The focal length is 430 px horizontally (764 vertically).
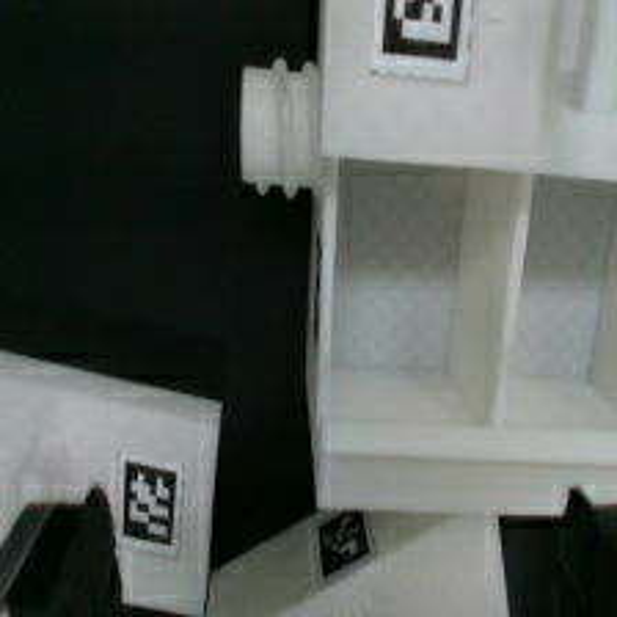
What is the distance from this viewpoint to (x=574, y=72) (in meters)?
0.10

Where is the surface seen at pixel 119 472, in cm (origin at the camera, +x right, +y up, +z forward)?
(-7.7, -3.8, 17.4)

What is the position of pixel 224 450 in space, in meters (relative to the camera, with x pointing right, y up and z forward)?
(-0.039, -0.036, 0.190)

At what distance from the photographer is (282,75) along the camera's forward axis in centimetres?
13.2

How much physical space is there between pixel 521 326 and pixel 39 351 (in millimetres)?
201

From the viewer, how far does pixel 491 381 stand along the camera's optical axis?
0.15m

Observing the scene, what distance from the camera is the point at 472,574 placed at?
0.572ft

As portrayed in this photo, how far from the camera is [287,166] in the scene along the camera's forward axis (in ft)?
0.44

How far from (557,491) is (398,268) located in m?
0.07

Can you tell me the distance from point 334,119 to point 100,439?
0.12 meters

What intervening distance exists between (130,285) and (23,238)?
0.04 metres

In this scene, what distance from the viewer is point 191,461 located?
0.574ft

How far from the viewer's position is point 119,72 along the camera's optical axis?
0.16 meters

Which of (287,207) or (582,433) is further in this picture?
(287,207)

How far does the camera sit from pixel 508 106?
0.381 feet

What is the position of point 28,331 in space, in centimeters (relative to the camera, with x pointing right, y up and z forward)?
(-11.4, -0.6, 17.5)

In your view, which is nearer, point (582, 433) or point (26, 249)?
point (582, 433)

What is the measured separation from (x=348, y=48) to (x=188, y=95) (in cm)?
7.8

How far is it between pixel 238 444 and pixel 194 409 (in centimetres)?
2.3

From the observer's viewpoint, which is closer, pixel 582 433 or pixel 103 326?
pixel 582 433

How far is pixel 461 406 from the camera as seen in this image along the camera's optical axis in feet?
0.56
